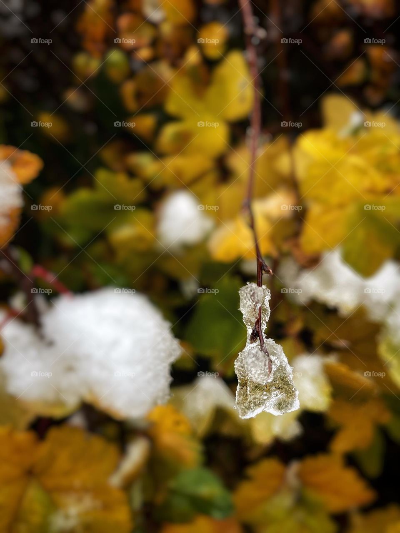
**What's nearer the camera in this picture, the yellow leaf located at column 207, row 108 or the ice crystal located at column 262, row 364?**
the ice crystal

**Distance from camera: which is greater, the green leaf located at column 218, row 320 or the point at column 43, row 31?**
the point at column 43, row 31

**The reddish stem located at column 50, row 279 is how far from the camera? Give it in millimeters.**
312 mm

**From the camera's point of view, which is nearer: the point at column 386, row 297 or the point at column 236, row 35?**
the point at column 386, row 297

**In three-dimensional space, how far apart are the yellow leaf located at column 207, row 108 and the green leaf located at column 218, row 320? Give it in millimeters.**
108 mm

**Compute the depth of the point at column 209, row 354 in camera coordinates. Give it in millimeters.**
290 mm

